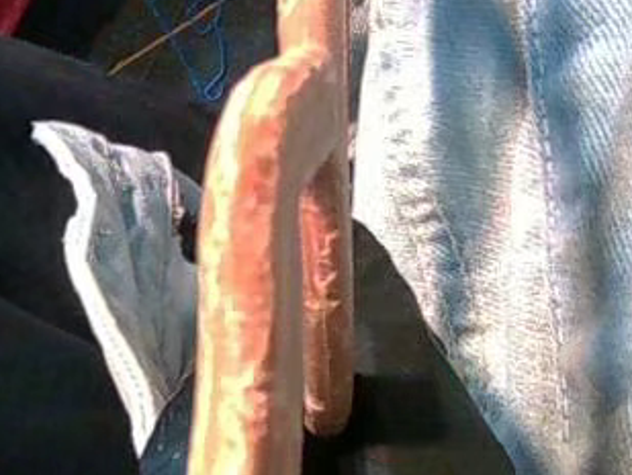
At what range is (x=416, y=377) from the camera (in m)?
0.072

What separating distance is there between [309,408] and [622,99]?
0.061m

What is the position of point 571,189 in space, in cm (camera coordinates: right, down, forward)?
(3.3, -0.7, 11.4)

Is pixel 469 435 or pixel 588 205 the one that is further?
pixel 588 205

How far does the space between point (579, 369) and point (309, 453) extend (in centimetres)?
5.6

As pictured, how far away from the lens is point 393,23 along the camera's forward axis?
5.31 inches

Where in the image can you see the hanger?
[254, 351]

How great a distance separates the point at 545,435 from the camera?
118 millimetres

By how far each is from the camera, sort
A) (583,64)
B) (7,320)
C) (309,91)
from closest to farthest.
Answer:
(309,91), (583,64), (7,320)

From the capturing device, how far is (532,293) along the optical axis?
120 millimetres

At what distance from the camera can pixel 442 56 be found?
0.426ft

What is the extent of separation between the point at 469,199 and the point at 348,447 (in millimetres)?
66

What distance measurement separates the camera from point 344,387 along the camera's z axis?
6.9 centimetres

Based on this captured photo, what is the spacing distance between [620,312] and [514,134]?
0.030 m

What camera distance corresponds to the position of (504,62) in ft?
0.399

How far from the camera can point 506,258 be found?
123mm

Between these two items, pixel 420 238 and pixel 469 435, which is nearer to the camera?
pixel 469 435

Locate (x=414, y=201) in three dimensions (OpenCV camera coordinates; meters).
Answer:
(0.015, -0.006, 0.130)
